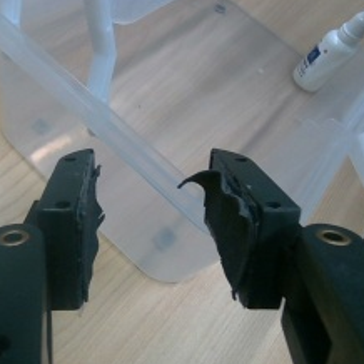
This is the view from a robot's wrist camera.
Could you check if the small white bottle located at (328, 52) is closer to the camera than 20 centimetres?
no
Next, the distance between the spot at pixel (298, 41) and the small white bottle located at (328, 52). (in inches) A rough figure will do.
4 inches
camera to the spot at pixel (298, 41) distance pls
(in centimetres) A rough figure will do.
42 centimetres
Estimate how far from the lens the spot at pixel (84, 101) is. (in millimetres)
148 millimetres
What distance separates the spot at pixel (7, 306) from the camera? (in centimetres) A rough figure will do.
5 centimetres
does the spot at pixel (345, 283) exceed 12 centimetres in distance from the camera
no
